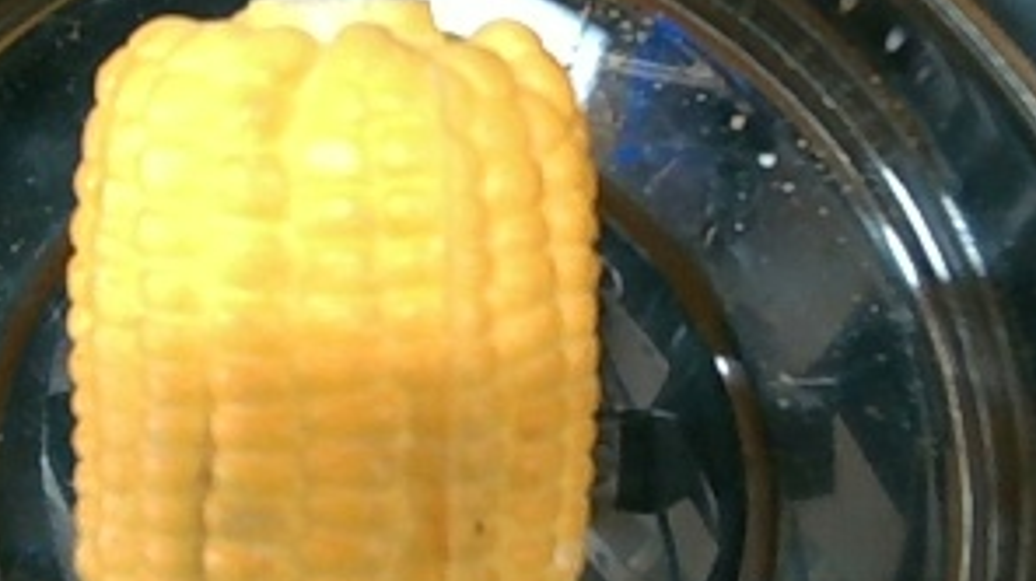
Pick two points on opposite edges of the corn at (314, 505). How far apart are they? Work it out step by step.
True size ≈ 4.7 cm
Edge pixels: (78, 505), (586, 505)
Size in the image = 586 − 78 = 508 px
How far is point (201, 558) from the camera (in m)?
0.118
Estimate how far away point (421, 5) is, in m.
0.131
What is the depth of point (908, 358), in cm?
20.0
